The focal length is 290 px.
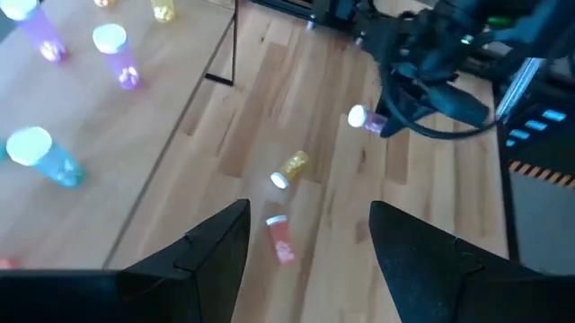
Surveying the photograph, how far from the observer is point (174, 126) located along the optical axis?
292mm

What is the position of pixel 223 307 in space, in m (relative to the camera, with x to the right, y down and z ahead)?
(-0.017, 0.038, 0.076)

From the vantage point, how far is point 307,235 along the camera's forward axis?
0.422 meters

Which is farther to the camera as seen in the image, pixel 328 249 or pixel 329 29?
pixel 329 29

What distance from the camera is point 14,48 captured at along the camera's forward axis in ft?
0.963

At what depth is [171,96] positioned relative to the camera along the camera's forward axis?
0.993 ft

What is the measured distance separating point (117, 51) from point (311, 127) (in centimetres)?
30.9

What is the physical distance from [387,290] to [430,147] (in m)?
0.265

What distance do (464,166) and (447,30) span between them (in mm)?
320

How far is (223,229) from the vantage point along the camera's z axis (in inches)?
3.10

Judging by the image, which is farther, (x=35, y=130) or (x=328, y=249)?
(x=328, y=249)

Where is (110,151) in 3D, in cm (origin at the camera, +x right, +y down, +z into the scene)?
(-16.6, -1.2, 26.9)

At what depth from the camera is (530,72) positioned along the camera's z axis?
548 mm

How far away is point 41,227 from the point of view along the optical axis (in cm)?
23.5

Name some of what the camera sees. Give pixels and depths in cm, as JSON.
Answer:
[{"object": "yellow bottle", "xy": [292, 169], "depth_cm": 44.9}]

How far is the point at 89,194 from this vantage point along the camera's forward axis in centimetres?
25.2

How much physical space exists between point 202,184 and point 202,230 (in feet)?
1.181

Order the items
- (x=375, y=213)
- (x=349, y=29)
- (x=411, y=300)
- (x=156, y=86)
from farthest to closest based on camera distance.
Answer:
(x=349, y=29) → (x=156, y=86) → (x=375, y=213) → (x=411, y=300)
